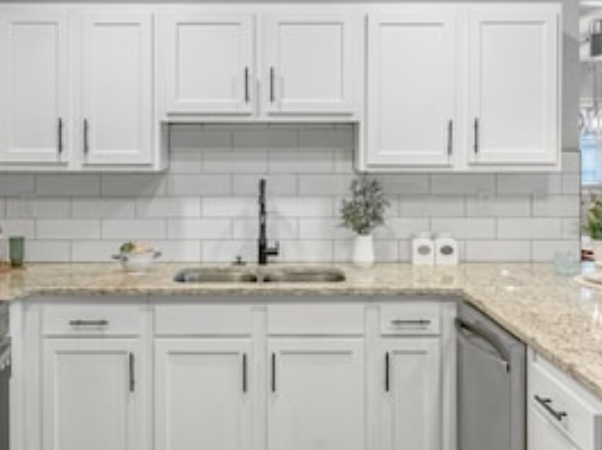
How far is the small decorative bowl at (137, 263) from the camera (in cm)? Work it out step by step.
Edge pixels: (116, 259), (159, 255)
True size ≈ 20.9 cm
Size in pixels = √((159 - 116)² + (259 - 255)²) = 43 px
Focal length ≈ 720 px
Distance = focal length · true size / size in pixels = 720 · 20.9 / 43 = 350.0 cm
